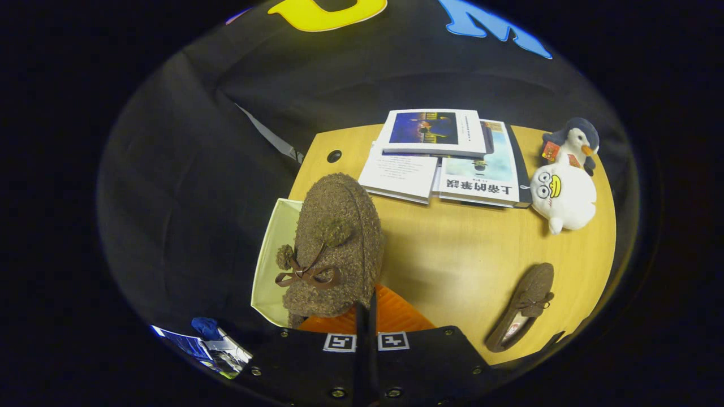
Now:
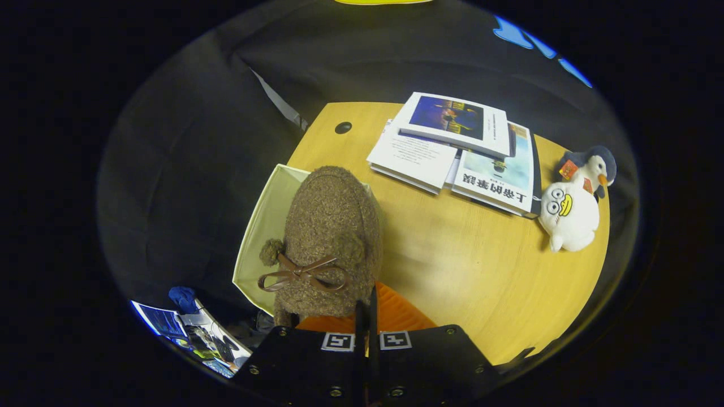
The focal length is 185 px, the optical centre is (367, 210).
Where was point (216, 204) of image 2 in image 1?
[227, 239]
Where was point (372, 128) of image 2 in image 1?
[359, 153]
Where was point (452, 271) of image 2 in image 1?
[456, 273]
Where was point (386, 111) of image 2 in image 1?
[370, 134]
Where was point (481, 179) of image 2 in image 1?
[464, 181]
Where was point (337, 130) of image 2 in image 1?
[329, 159]
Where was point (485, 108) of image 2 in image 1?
[457, 112]
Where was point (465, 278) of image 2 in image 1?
[471, 277]
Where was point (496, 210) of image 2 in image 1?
[487, 206]
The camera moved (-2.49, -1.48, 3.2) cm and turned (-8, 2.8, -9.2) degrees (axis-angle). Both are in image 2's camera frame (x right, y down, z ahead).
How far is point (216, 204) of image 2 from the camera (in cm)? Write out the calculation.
In image 1: (227, 239)
Lens distortion: too large to triangulate
Estimated depth ≈ 61.6 cm
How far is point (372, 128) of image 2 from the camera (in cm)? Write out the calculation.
In image 1: (359, 153)
Lens distortion: too large to triangulate
Estimated depth ≈ 50.9 cm
